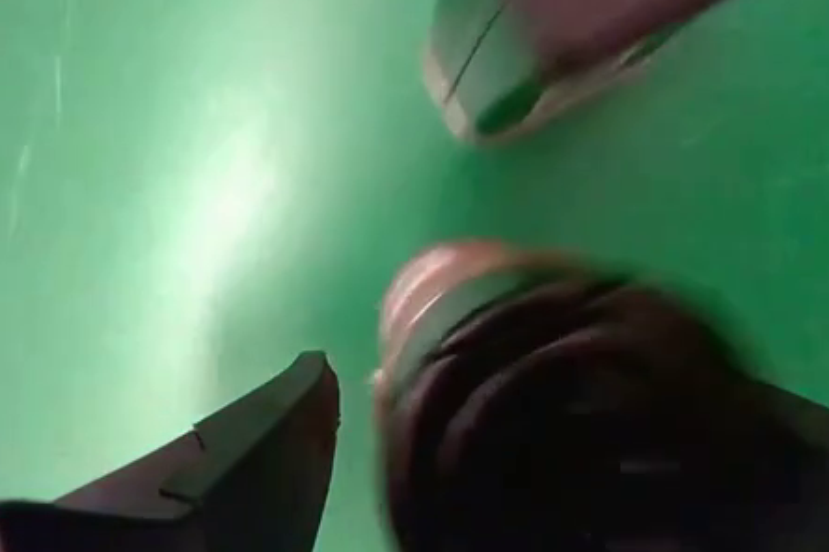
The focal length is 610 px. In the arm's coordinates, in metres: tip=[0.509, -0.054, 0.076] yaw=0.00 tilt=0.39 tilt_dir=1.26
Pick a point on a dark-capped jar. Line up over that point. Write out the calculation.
Dark-capped jar: pixel (544, 431)
Spot straight below the gripper: (503, 383)
Gap right in the picture: about -0.002 m
Gap up in the picture: about -0.001 m
Picture right, in the arm's axes = (cos(yaw), sin(yaw)) = (cos(0.00), sin(0.00)) = (1.000, 0.000)
Picture up, in the arm's axes = (-sin(yaw), cos(yaw)) = (0.000, 1.000)
Move = gap right * picture right + gap up * picture up = -0.002 * (1.000, 0.000) + (-0.001) * (0.000, 1.000) = (-0.002, -0.001) m
New position = tip + move = (0.509, -0.054) + (-0.002, -0.001) = (0.507, -0.055) m
Distance to move = sqrt((-0.002)^2 + (-0.001)^2) = 0.002 m
Already lined up (within 0.02 m)? 0.002 < 0.02, so yes
